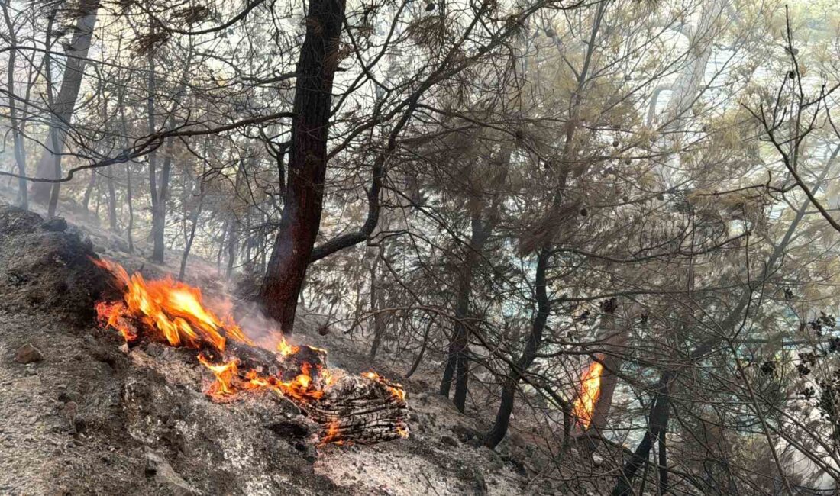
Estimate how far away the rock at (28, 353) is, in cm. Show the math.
Edges: (14, 355), (42, 355)
Actual span ≈ 18.0 cm
Span in the image = 42 − 14 = 28 px
Focal length ≈ 520 px
Distance = focal length × actual span / span in the image = 520 × 18.0 / 28 = 334.3 cm
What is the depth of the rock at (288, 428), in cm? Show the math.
Edges: (265, 427), (312, 427)
Actual span ≈ 36.4 cm
Span in the image = 312 − 265 = 47 px
Distance = focal length × actual span / span in the image = 520 × 36.4 / 47 = 402.7 cm
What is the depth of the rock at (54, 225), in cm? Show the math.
Edges: (42, 225), (67, 226)
Actual span ≈ 27.6 cm
Span in the image = √((67 − 42)² + (226 − 225)²) = 25 px
Distance = focal length × actual span / span in the image = 520 × 27.6 / 25 = 574.1 cm
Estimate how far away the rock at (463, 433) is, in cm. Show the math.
Edges: (450, 429), (480, 438)
Actual span ≈ 39.8 cm
Span in the image = √((480 − 450)² + (438 − 429)²) = 31 px
Distance = focal length × actual span / span in the image = 520 × 39.8 / 31 = 667.6 cm
